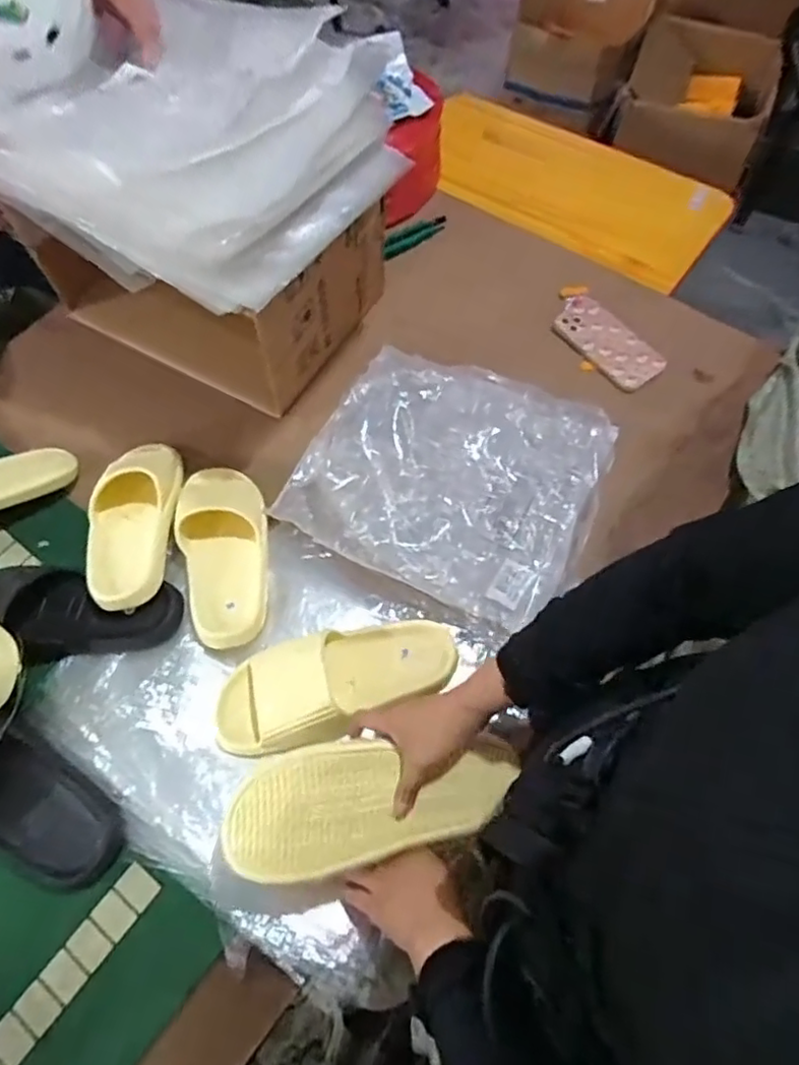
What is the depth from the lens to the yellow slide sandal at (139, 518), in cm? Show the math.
Opposite edges: (145, 445), (111, 612)
Actual size across the line of sight ≈ 20.5 cm
Size in the image = √((145 − 111)² + (612 − 445)²) = 170 px
Focal length ≈ 630 px
Depth = focal length × actual size ÷ size in the image = 630 × 20.5 ÷ 170 = 76.0 cm
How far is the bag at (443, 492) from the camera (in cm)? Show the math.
Opposite edges: (328, 418), (585, 541)
Actual size across the line of sight ≈ 36.1 cm
Size in the image = √((585 − 328)² + (541 − 418)²) = 285 px
Depth = focal length × actual size ÷ size in the image = 630 × 36.1 ÷ 285 = 79.8 cm
